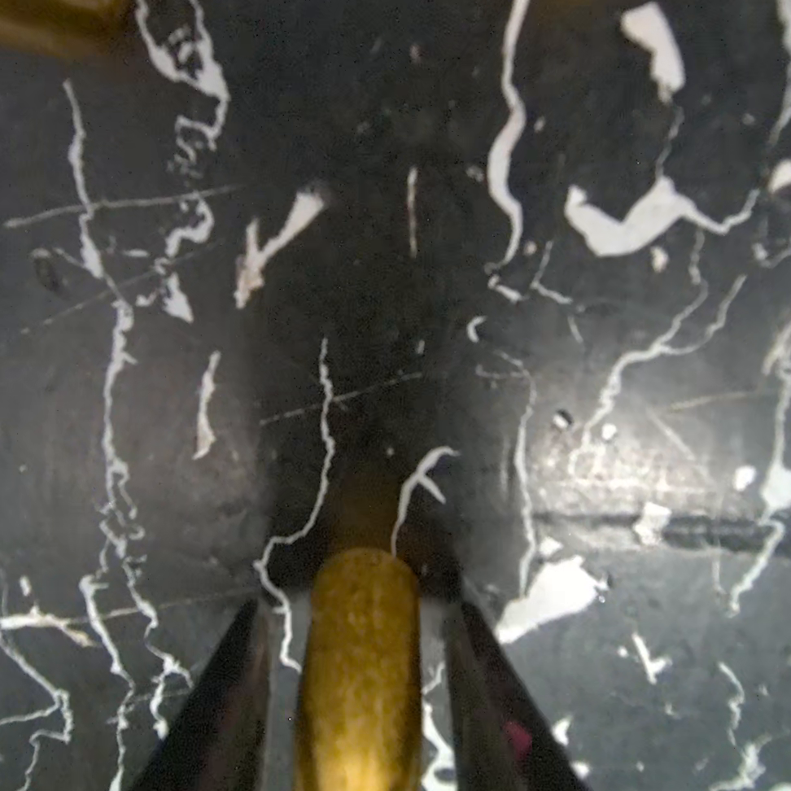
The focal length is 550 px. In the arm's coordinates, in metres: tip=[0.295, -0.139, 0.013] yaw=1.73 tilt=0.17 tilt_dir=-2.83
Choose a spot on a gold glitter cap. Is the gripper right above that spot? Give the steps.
Gold glitter cap: pixel (361, 686)
Going straight down, the gripper lands at: (365, 634)
Offset right in the image ~ 0.000 m
Offset up in the image ~ 0.009 m, ignoring height (the point only appears below the landing spot because of the viewpoint)
Image right, in the arm's axes = (cos(yaw), sin(yaw)) = (cos(1.73), sin(1.73)) = (-0.159, 0.987)
Image up, in the arm's axes = (-sin(yaw), cos(yaw)) = (-0.987, -0.159)
Move = offset right * image right + offset up * image up = 0.000 * (-0.159, 0.987) + 0.009 * (-0.987, -0.159) = (-0.009, -0.001) m
Target = tip + move = (0.295, -0.139) + (-0.009, -0.001) = (0.286, -0.140) m
Distance to move = sqrt((-0.009)**2 + (-0.001)**2) = 0.009 m
Lined up (within 0.02 m)? 0.009 < 0.02, so yes
